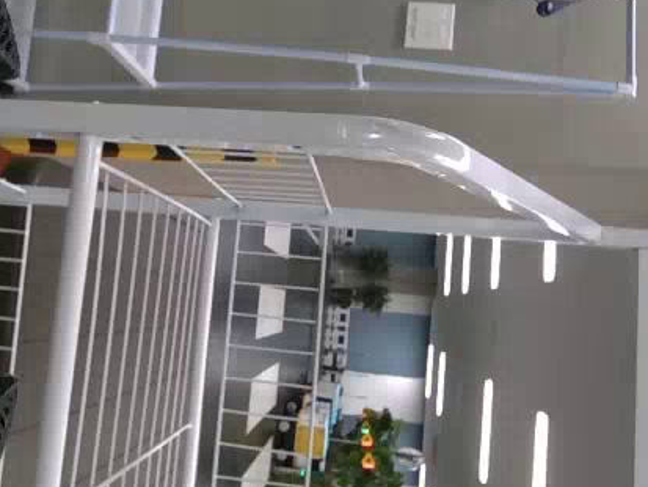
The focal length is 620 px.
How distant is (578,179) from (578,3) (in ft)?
1.425

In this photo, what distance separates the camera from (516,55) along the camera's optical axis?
1.562 m

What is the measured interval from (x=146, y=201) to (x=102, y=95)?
123.8 cm

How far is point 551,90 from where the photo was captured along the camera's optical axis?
1.365 metres

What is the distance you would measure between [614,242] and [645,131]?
1162 mm

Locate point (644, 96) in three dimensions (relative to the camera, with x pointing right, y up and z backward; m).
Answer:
(0.753, 0.349, -1.524)

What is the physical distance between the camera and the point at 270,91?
1.608 m

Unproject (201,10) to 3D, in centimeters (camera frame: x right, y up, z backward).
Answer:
(-33.8, 64.4, -165.6)

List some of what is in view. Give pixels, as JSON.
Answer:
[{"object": "white rack", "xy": [66, 358]}, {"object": "green plant", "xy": [377, 481]}]

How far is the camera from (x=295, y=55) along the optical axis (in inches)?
51.46

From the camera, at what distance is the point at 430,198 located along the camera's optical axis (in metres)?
1.965

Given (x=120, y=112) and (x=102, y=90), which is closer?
(x=120, y=112)

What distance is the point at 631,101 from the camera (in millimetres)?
1525

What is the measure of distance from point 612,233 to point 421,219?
0.149 meters

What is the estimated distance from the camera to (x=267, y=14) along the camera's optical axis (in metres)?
1.636

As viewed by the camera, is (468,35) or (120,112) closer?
(120,112)

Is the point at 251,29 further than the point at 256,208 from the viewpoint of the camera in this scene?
Yes

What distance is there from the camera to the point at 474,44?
5.164ft
